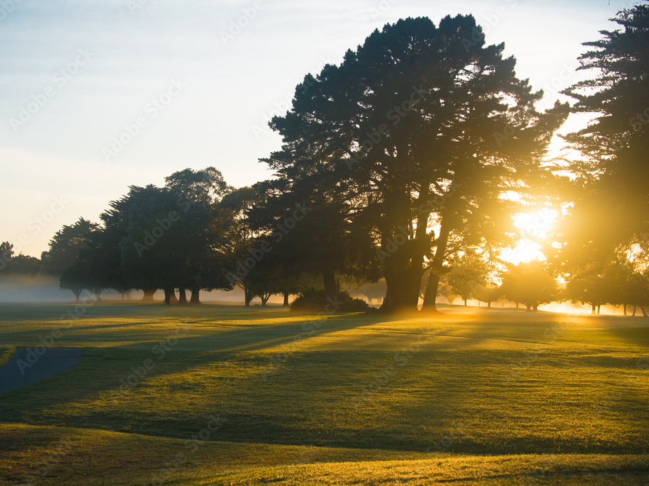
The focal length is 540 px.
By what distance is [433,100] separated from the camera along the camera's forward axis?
117 feet

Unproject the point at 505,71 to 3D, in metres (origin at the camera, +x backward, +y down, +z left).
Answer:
(-36.84, -11.74, -12.36)

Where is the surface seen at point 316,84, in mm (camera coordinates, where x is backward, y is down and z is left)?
(-42334, -12367, 619)

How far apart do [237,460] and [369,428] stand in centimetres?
221

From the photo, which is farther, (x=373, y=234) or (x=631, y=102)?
(x=373, y=234)

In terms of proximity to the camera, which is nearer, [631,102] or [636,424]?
[636,424]

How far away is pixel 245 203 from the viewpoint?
6816 centimetres

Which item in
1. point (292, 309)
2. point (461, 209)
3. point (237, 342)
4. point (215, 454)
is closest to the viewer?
point (215, 454)

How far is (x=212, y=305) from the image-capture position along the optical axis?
7421cm

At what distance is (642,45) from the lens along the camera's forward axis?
14.8m

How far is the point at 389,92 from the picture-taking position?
36.9 metres

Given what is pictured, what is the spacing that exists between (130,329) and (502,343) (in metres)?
15.3

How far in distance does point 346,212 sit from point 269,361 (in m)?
27.6

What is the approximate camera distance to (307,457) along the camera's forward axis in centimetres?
680

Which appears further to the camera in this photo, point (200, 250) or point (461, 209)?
point (200, 250)

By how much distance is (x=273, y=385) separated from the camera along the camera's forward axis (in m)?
10.9

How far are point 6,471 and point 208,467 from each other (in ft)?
7.39

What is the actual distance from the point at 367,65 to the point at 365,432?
1398 inches

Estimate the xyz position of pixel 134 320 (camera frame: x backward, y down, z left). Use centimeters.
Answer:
(-3183, 452, 1107)

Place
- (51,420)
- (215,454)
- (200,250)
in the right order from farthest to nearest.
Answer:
(200,250) > (51,420) > (215,454)

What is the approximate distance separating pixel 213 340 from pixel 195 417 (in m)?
10.7

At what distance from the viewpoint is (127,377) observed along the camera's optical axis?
11.7 m

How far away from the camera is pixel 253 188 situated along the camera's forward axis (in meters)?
46.5
